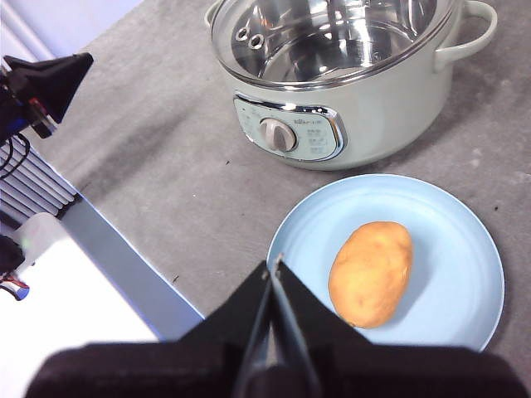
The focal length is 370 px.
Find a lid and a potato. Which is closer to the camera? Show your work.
Lid: at (280, 45), depth ~ 45.2 cm
Potato: at (371, 269), depth ~ 29.1 cm
Depths: 29.1 < 45.2
Answer: potato
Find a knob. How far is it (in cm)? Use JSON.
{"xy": [280, 138], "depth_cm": 36.2}
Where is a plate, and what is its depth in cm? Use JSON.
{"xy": [450, 306], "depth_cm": 31.8}
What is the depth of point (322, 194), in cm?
39.2
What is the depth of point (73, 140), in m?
0.588
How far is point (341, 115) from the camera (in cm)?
33.2
